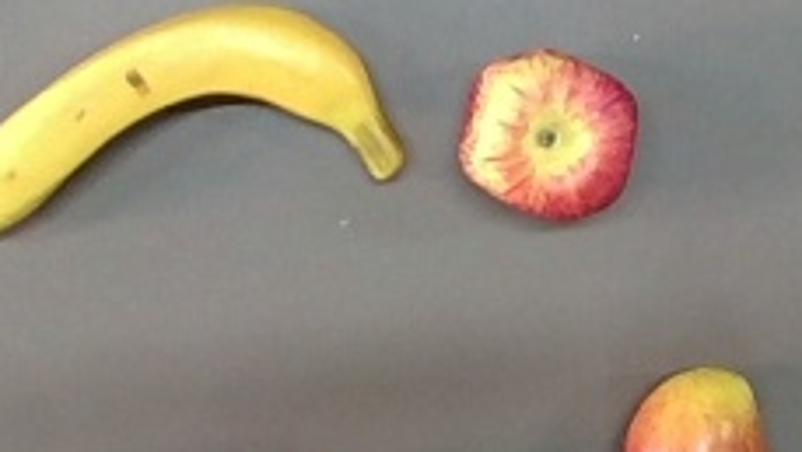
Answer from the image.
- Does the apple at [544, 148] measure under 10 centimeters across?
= yep
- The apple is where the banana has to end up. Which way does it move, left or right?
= right
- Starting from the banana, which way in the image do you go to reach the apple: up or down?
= down
